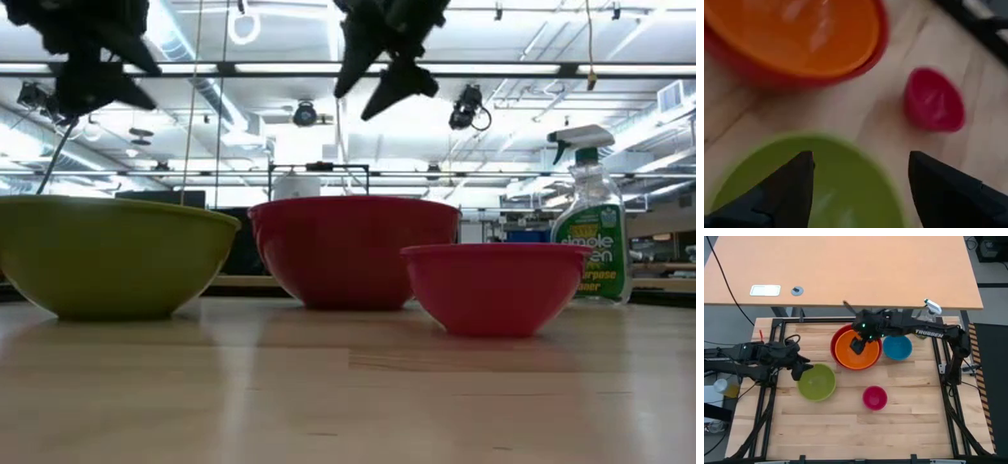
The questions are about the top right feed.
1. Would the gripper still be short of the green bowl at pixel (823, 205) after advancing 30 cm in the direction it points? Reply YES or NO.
NO
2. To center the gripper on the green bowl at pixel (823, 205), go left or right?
left
